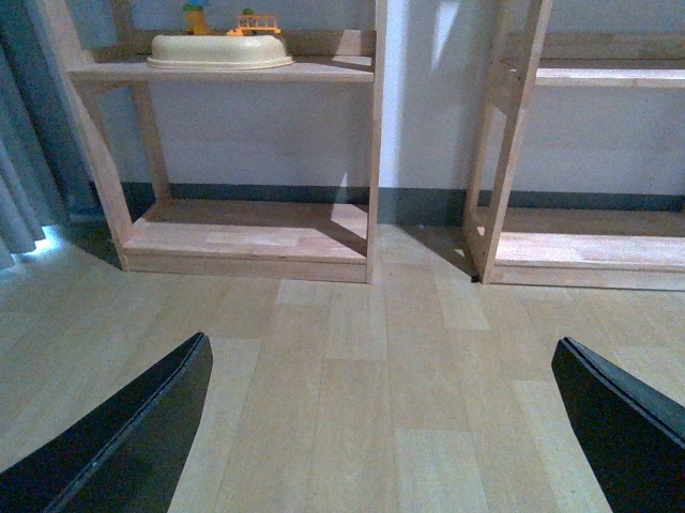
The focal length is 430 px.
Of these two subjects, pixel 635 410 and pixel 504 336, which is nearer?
pixel 635 410

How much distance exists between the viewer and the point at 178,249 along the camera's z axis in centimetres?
100.6

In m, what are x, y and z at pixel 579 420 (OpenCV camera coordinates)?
(0.051, 0.034, 0.090)

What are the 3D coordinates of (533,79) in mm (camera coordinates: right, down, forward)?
(344, -330, 762)

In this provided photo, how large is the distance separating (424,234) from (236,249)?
53.2cm

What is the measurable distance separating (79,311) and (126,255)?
0.170 metres

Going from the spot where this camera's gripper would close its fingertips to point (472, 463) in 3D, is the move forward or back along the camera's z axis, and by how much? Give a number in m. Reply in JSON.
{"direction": "forward", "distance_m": 0.525}

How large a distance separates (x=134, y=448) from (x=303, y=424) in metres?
0.657

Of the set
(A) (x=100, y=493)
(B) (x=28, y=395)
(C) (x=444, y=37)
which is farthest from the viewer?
(C) (x=444, y=37)

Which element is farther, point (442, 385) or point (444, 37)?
point (444, 37)

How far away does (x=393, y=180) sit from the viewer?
3.899 feet

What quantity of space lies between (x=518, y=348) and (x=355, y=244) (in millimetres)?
432

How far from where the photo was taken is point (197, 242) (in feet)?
3.393

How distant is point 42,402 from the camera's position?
0.698m

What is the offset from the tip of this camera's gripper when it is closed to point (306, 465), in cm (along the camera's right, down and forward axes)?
(-6.1, 27.5, 52.0)

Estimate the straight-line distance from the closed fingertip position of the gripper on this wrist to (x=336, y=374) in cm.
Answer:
70.2

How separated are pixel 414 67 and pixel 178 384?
1.089m

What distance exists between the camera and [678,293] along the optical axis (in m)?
0.990

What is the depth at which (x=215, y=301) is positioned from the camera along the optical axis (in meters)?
0.952

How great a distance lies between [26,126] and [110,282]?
0.445 m

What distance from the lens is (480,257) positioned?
3.397 ft

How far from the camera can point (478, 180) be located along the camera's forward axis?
111.2cm

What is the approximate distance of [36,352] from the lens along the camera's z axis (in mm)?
802

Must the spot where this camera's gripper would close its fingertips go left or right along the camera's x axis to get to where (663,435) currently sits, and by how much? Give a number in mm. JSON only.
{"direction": "right", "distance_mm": 44}

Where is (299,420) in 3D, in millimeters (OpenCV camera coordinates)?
(-69, 256, 689)

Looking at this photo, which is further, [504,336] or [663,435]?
[504,336]

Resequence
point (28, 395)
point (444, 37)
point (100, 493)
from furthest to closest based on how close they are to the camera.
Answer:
point (444, 37) > point (28, 395) > point (100, 493)
